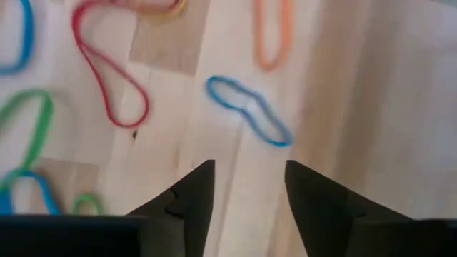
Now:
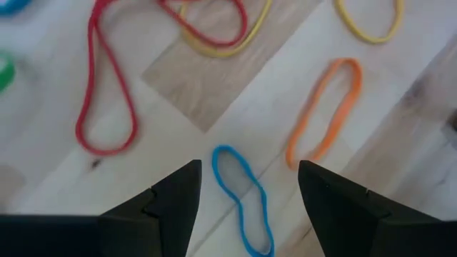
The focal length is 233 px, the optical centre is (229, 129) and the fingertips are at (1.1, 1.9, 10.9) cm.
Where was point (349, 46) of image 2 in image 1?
out of view
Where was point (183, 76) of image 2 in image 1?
[157, 44]
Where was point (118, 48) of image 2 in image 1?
[104, 48]
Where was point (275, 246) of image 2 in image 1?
[289, 132]
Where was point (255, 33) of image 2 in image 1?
out of view
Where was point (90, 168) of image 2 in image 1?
[132, 139]
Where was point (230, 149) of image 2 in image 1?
[217, 78]
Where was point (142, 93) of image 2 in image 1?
[136, 71]
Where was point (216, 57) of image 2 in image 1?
[171, 19]
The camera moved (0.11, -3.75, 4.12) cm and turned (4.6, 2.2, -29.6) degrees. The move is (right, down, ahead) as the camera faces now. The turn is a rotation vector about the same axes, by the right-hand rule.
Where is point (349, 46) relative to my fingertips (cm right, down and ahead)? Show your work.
In image 1: out of view, so can't triangulate
Depth: about 14.7 cm
Right of the camera = (x - centre x) * depth / focal length = (349 - 229) * 14.7 / 233 = 7.6 cm
Down from the camera = (y - centre y) * depth / focal length = (46 - 129) * 14.7 / 233 = -5.2 cm
Offset = (right, down, depth) - fingertips = (7.6, -5.2, 14.7) - (1.1, 1.9, 10.9) = (6.5, -7.1, 3.8) cm
If I closed now, would that point be between the fingertips? no
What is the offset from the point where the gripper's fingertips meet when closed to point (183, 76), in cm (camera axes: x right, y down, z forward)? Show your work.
In image 1: (157, 44)
Lens distortion: small
Without the rotation = (157, 44) rotated by (-4.6, -2.2, 29.6) degrees = (196, 37)
Parallax in y = 37 - 76 = -39 px
Pixels from centre = 37 - 129 = -92 px
Depth = (focal length * move down - pixels from centre * move ahead) / parallax = (233 * (-3.75) - (-92) * 4.12) / (-39) = (-873.75 - (-379.04)) / (-39) = -494.71 / (-39) = 12.7 cm
Right of the camera = (x - centre x) * depth / focal length = (183 - 229) * 12.7 / 233 = -2.5 cm
Down from the camera = (y - centre y) * depth / focal length = (76 - 129) * 12.7 / 233 = -2.9 cm
Offset = (right, down, depth) - fingertips = (-2.5, -2.9, 12.7) - (1.1, 1.9, 10.9) = (-3.6, -4.8, 1.8) cm
If I closed now, would that point be between the fingertips? no
